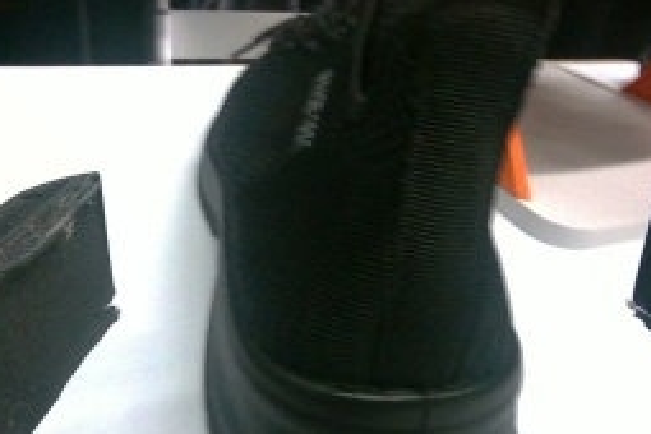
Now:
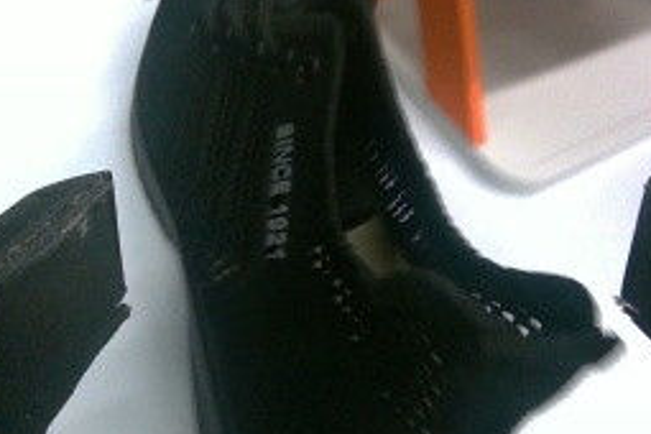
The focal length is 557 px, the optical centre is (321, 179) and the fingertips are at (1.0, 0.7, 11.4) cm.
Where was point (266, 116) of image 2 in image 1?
[311, 74]
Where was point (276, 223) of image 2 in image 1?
[307, 127]
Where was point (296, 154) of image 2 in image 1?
[331, 87]
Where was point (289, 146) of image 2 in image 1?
[327, 84]
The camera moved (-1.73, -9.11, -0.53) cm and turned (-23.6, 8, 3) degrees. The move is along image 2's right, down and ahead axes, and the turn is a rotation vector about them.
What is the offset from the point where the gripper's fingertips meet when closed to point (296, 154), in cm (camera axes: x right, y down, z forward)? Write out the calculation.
In image 1: (331, 87)
Lens distortion: small
With the camera's turn undone = (331, 87) rotated by (23.6, -8, -3) degrees = (234, -183)
Disparity in y = -183 - 154 = -337 px
Pixels from centre = -183 - 179 = -362 px
Depth = (focal length · move down - pixels from centre · move ahead) / disparity = (557 · (-9.11) - (-362) · (-0.53)) / (-337) = (-5074.27 - 191.86) / (-337) = -5266.13 / (-337) = 15.6 cm
Right of the camera = (x - centre x) · depth / focal length = (296 - 321) · 15.6 / 557 = -0.7 cm
Down from the camera = (y - centre y) · depth / focal length = (154 - 179) · 15.6 / 557 = -0.7 cm
From the fingertips = (right, down, depth) - fingertips = (-0.7, -0.7, 15.6) - (1.0, 0.7, 11.4) = (-1.7, -1.4, 4.2) cm
Between the fingers? no
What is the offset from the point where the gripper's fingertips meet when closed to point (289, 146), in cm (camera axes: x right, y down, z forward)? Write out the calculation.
In image 1: (327, 84)
Lens distortion: small
With the camera's turn undone = (327, 84) rotated by (23.6, -8, -3) degrees = (229, -187)
Disparity in y = -187 - 146 = -333 px
Pixels from centre = -187 - 179 = -366 px
Depth = (focal length · move down - pixels from centre · move ahead) / disparity = (557 · (-9.11) - (-366) · (-0.53)) / (-333) = (-5074.27 - 193.98) / (-333) = -5268.25 / (-333) = 15.8 cm
Right of the camera = (x - centre x) · depth / focal length = (289 - 321) · 15.8 / 557 = -0.9 cm
Down from the camera = (y - centre y) · depth / focal length = (146 - 179) · 15.8 / 557 = -0.9 cm
From the fingertips = (right, down, depth) - fingertips = (-0.9, -0.9, 15.8) - (1.0, 0.7, 11.4) = (-1.9, -1.6, 4.4) cm
Between the fingers? no
